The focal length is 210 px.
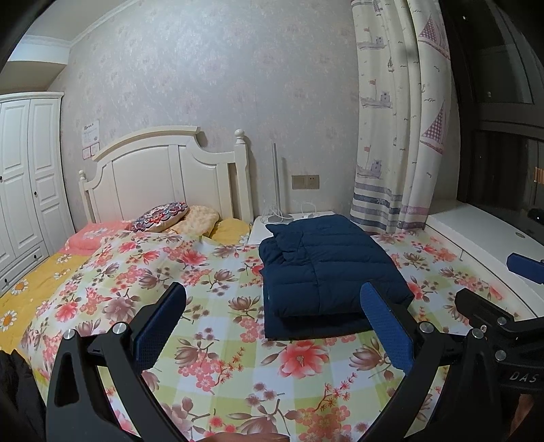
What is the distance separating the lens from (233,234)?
1.15m

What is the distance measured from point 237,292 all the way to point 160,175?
1.19 meters

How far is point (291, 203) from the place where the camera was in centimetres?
137.0

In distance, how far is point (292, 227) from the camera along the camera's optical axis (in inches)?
19.63

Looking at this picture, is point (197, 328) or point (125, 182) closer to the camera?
point (197, 328)

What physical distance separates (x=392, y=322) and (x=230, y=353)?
30.4 cm

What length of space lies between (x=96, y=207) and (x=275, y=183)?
1599mm

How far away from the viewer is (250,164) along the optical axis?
4.227ft

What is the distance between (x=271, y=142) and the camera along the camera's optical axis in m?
1.24

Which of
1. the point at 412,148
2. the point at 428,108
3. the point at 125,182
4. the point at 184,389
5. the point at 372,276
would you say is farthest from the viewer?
the point at 125,182

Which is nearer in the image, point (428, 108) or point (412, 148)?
point (428, 108)

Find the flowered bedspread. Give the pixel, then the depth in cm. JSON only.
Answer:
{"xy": [204, 340], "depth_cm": 31.9}

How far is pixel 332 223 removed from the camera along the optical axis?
20.43 inches

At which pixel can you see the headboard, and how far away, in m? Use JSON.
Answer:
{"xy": [163, 176], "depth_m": 1.281}

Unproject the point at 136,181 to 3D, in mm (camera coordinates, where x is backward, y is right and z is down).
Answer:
(-1292, -1017, -319)

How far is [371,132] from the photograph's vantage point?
36.29 inches

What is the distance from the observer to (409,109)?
0.63m

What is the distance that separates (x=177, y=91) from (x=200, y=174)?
630 millimetres

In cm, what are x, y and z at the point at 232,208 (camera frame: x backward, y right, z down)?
(-135.1, -27.0, -10.6)
